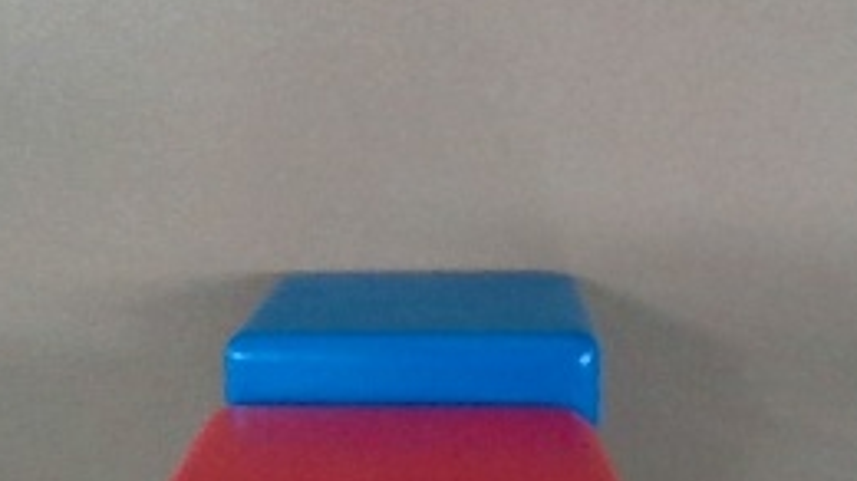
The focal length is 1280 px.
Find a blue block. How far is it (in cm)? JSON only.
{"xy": [410, 344], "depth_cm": 16.8}
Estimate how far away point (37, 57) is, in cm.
20.5
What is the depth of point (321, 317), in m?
0.181
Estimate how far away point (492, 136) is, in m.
0.208
